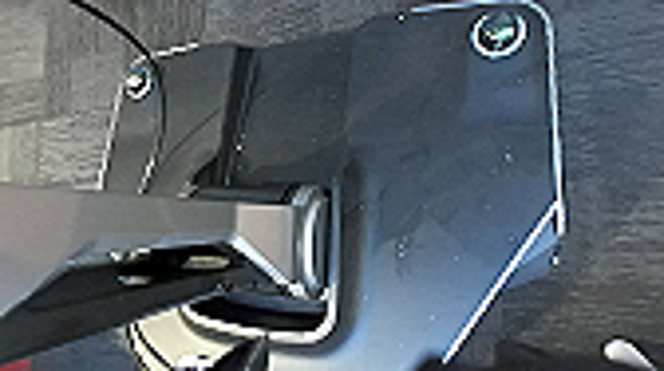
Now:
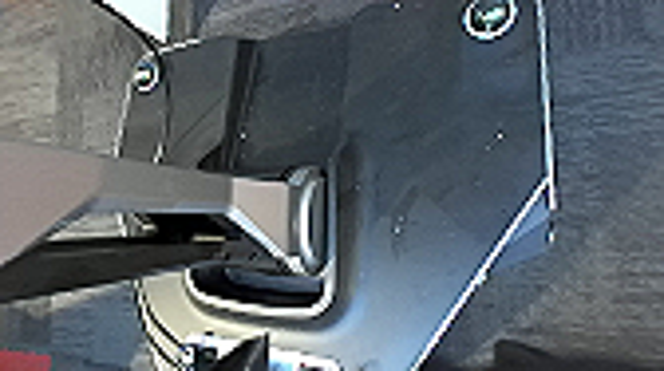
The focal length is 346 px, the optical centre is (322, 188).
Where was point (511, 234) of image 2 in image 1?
[519, 260]
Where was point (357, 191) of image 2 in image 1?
[361, 211]
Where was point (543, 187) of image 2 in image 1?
[551, 214]
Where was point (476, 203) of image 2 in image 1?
[483, 226]
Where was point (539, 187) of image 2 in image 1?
[547, 214]
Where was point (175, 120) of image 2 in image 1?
[168, 130]
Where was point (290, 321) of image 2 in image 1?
[291, 345]
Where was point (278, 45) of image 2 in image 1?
[278, 54]
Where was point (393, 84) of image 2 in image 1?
[398, 101]
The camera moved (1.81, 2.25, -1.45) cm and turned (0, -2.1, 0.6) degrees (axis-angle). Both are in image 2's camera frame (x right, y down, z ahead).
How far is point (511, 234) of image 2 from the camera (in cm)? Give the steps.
In image 1: (519, 260)
Lens distortion: small
Without the rotation = (519, 260) rotated by (0, 2.1, -0.6) degrees = (537, 259)
Parallax in x = 537 − 511 = 26 px
Pixels from centre = 537 − 322 = 215 px
Depth = (focal length × move right − pixels from centre × move ahead) ÷ parallax = (346 × 1.81 − 215 × (-1.45)) ÷ 26 = (626.26 − (-311.75)) ÷ 26 = 938.01 ÷ 26 = 36.1 cm
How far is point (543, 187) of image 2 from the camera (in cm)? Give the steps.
In image 1: (551, 214)
Lens distortion: small
Without the rotation = (551, 214) rotated by (0, 2.1, -0.6) degrees = (570, 212)
Parallax in x = 570 − 543 = 27 px
Pixels from centre = 570 − 322 = 248 px
Depth = (focal length × move right − pixels from centre × move ahead) ÷ parallax = (346 × 1.81 − 248 × (-1.45)) ÷ 27 = (626.26 − (-359.6)) ÷ 27 = 985.86 ÷ 27 = 36.5 cm
